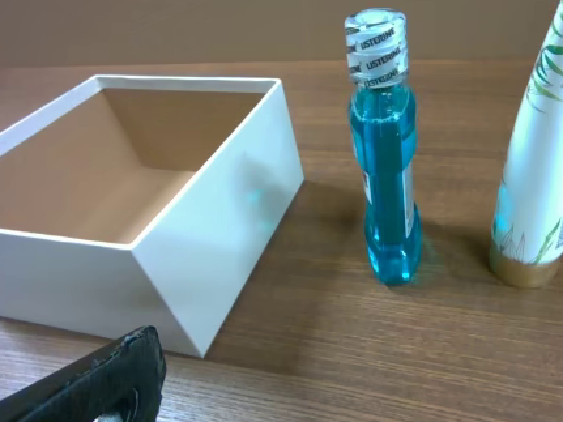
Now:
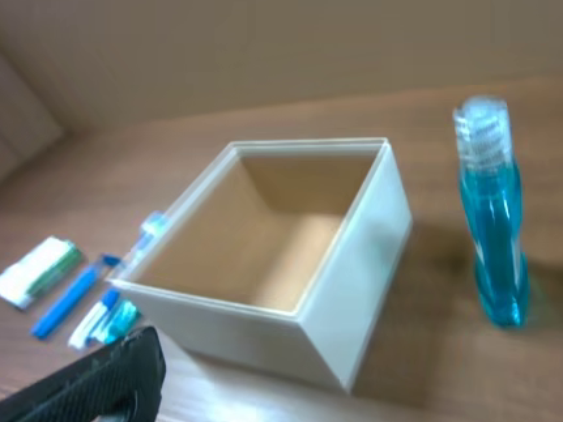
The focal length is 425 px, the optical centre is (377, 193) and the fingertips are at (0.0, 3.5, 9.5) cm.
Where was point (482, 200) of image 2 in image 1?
[372, 122]
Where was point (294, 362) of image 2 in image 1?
[135, 319]
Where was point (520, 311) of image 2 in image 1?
[409, 265]
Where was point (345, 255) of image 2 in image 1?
[211, 188]
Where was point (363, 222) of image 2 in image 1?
[241, 160]
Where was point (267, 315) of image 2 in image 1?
[93, 245]
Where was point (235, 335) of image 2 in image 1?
[57, 282]
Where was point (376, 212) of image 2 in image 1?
[259, 153]
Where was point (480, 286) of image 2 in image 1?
[368, 238]
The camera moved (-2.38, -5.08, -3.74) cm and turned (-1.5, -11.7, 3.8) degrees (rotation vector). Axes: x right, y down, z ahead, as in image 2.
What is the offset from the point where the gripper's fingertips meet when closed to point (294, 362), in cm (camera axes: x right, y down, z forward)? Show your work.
In image 1: (135, 319)
Lens distortion: small
With the camera's turn undone = (135, 319) rotated by (1.5, 11.7, -3.8) degrees = (248, 308)
Shift in y = 308 - 362 = -54 px
Pixels from centre = 308 - 193 = 115 px
Depth = (focal length * move down - pixels from centre * move ahead) / shift = (425 * (-5.08) - 115 * (-3.74)) / (-54) = (-2159 - (-430.1)) / (-54) = -1728.9 / (-54) = 32.0 cm
Right of the camera = (x - centre x) * depth / focal length = (294 - 377) * 32.0 / 425 = -6.2 cm
Down from the camera = (y - centre y) * depth / focal length = (362 - 193) * 32.0 / 425 = 12.7 cm
Offset = (right, down, depth) - fingertips = (-6.2, 12.7, 32.0) - (0.0, 3.5, 9.5) = (-6.2, 9.2, 22.5) cm
Would closing now pinch that exact spot? no
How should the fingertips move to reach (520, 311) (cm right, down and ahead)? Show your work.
In image 1: (409, 265)
Lens distortion: small
With the camera's turn undone = (409, 265) rotated by (1.5, 11.7, -3.8) degrees = (503, 251)
Shift in y = 251 - 311 = -60 px
Pixels from centre = 251 - 193 = 58 px
Depth = (focal length * move down - pixels from centre * move ahead) / shift = (425 * (-5.08) - 58 * (-3.74)) / (-60) = (-2159 - (-216.92)) / (-60) = -1942.08 / (-60) = 32.4 cm
Right of the camera = (x - centre x) * depth / focal length = (520 - 377) * 32.4 / 425 = 10.9 cm
Down from the camera = (y - centre y) * depth / focal length = (311 - 193) * 32.4 / 425 = 9.0 cm
Offset = (right, down, depth) - fingertips = (10.9, 9.0, 32.4) - (0.0, 3.5, 9.5) = (10.9, 5.5, 22.9) cm
Would closing now pinch that exact spot? no
